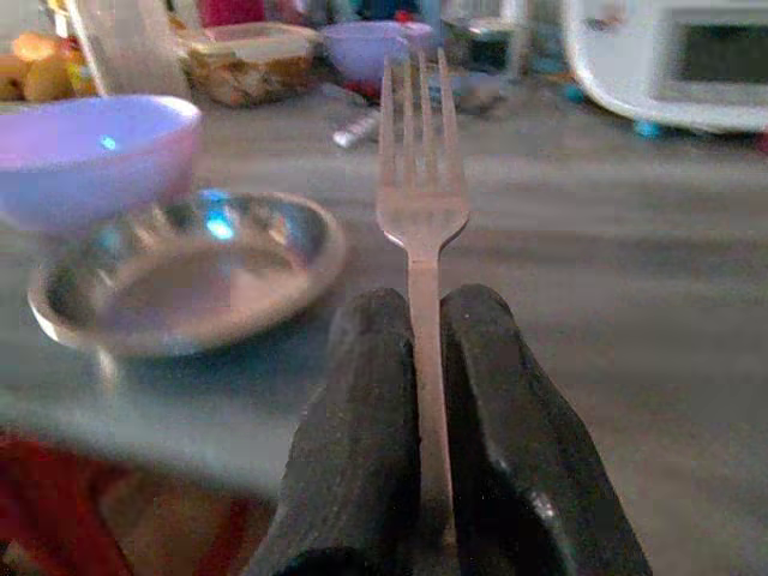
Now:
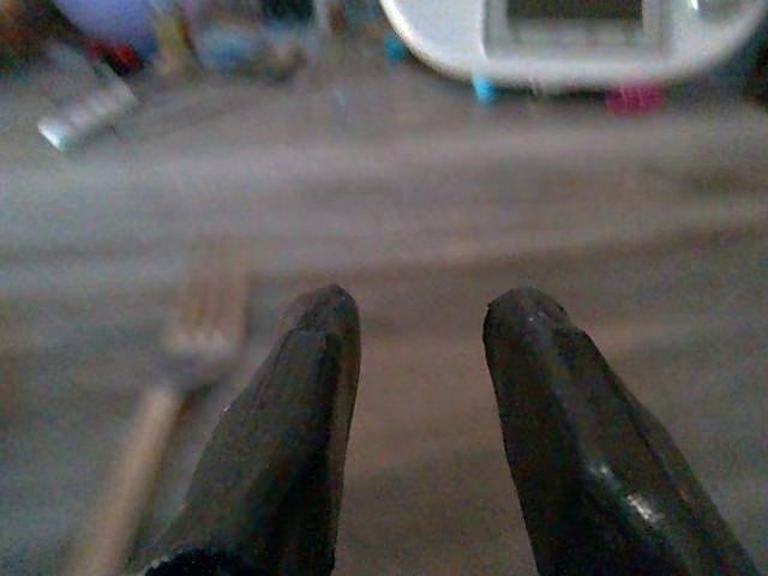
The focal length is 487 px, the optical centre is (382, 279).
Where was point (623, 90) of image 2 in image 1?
out of view
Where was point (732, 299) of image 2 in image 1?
out of view
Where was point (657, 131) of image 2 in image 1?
out of view
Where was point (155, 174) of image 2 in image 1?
hidden
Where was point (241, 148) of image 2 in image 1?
hidden
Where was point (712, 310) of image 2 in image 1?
out of view
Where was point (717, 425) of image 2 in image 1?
out of view
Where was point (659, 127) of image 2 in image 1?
out of view
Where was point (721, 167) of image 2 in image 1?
out of view
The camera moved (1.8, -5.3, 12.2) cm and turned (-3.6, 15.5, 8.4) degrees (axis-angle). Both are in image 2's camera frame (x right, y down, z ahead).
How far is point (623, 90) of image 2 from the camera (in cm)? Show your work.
Match in image 1: out of view, so can't triangulate
Depth by eye ≈ 32.7 cm
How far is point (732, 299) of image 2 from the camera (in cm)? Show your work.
Match in image 1: out of view, so can't triangulate
Depth by eye ≈ 17.9 cm
